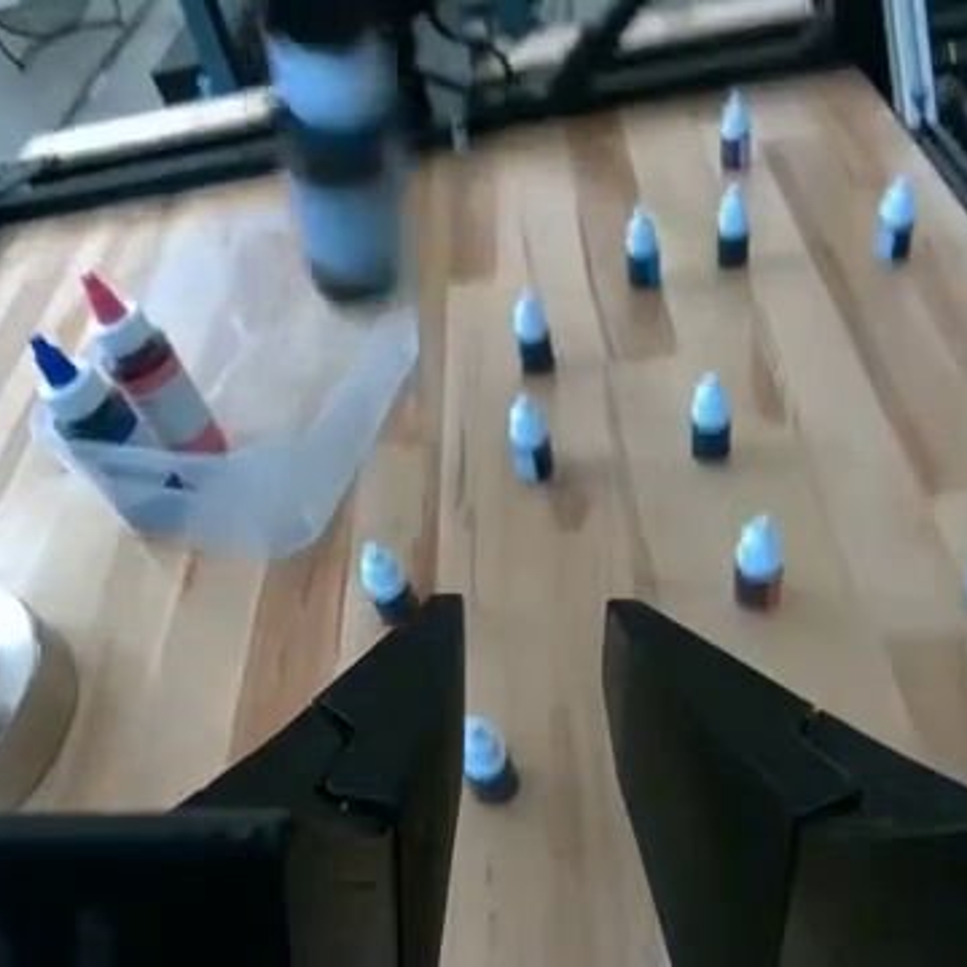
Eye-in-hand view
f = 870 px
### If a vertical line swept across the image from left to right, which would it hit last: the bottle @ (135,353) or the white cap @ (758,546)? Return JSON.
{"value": "the white cap"}

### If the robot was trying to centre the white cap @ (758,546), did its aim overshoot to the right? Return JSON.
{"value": "no"}

